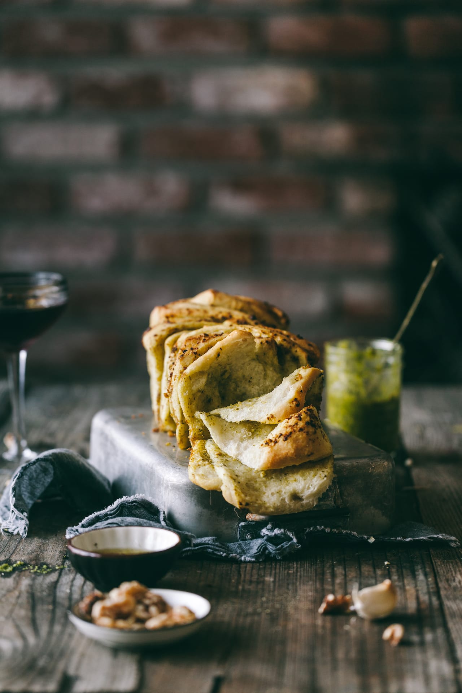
- the dark ceramic bowl depth: 849 mm.
- the spot at (122, 454) z distance from camera: 1081 mm.
- distance from the dark ceramic bowl at (118, 563) to the glass jar of pesto at (365, 389): 440 mm.
- the torn bread piece at (260, 484) z-depth: 936 mm.
- distance between the torn bread piece at (260, 484) and the pull apart bread loaf at (240, 400): 114 mm.
